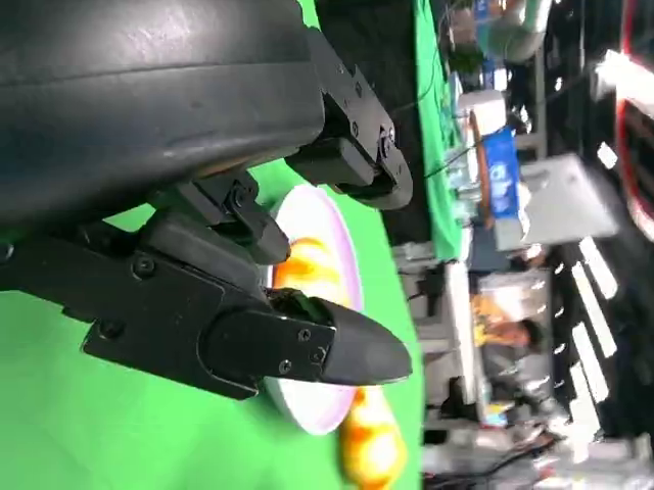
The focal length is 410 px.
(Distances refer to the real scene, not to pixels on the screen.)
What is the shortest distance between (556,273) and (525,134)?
2.063 metres

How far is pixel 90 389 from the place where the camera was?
0.519 feet

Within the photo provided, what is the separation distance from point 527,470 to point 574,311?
11.317 ft

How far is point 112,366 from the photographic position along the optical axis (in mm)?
169

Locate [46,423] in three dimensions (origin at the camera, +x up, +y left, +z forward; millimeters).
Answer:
(-63, 101, 141)

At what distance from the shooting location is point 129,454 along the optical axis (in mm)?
170

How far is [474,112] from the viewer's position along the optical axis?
1.234m

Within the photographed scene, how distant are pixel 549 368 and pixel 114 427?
5932 millimetres

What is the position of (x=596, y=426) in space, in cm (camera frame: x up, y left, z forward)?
(-219.4, -320.2, 483.0)

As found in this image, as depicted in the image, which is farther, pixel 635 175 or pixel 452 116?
pixel 635 175

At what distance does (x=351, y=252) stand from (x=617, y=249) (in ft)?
19.055

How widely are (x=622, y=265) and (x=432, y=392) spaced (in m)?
3.129

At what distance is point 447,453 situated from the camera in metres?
2.492

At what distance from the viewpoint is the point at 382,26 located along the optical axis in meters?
0.821

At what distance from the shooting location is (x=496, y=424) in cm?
274.6

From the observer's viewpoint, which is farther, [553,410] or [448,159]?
[553,410]

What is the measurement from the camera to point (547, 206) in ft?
4.620

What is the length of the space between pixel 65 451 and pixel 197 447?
0.244 ft

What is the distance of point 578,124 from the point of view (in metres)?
5.535

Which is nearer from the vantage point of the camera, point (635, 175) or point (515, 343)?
point (515, 343)

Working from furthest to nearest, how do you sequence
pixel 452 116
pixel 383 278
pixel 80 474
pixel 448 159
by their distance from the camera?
pixel 452 116 > pixel 448 159 > pixel 383 278 > pixel 80 474

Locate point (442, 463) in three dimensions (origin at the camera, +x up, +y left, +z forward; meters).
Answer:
(-1.354, -0.684, 2.474)

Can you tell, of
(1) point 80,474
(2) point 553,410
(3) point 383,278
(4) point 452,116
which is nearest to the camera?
(1) point 80,474
